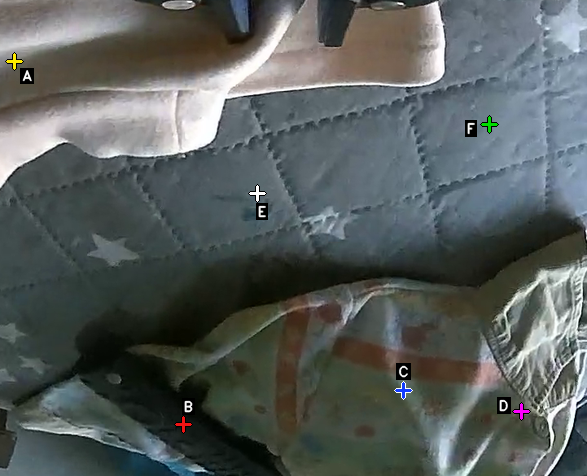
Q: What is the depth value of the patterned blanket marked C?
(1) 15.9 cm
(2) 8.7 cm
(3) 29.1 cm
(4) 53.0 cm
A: (3)
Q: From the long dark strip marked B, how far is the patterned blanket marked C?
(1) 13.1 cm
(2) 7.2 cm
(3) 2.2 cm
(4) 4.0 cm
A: (1)
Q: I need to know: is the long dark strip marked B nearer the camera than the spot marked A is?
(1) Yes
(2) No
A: (2)
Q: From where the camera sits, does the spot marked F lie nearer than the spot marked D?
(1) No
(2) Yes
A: (2)
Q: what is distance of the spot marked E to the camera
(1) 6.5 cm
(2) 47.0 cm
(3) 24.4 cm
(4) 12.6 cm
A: (3)
